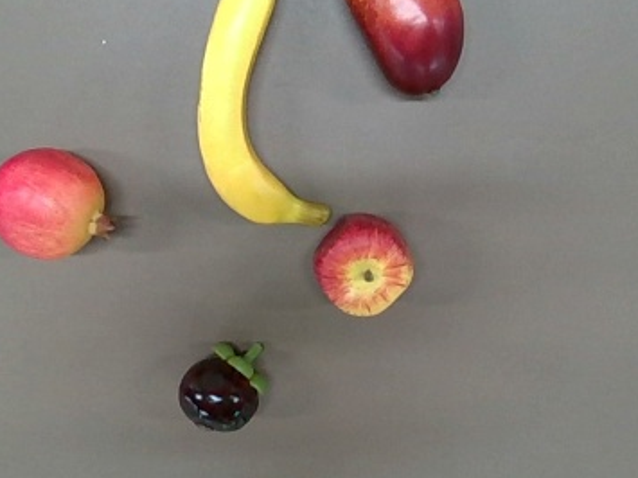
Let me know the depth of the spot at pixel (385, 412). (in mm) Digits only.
575
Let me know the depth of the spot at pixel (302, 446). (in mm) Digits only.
585
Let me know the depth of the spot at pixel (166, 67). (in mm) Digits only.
496
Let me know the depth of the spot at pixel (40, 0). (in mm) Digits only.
483
